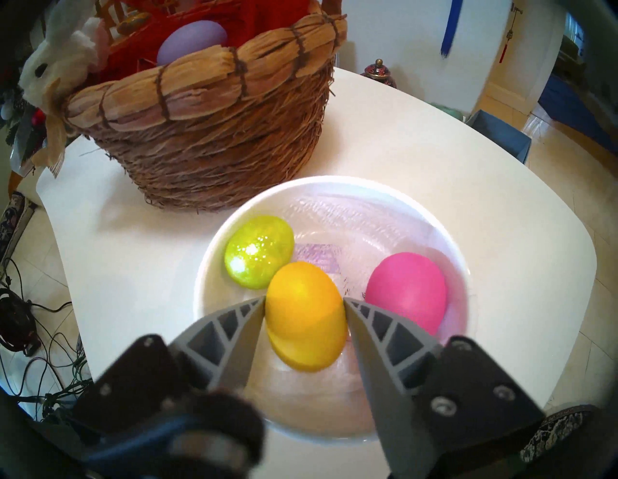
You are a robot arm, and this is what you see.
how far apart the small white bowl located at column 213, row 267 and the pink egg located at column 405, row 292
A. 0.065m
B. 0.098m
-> B.
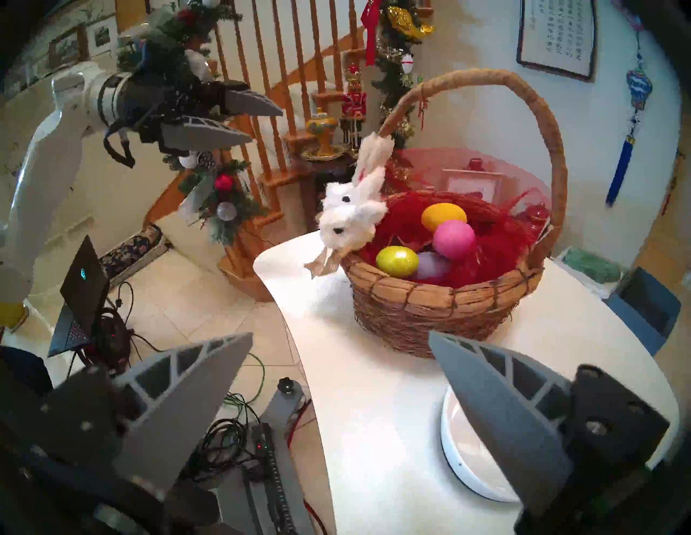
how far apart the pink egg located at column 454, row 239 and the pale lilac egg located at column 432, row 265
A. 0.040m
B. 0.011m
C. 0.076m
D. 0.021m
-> A.
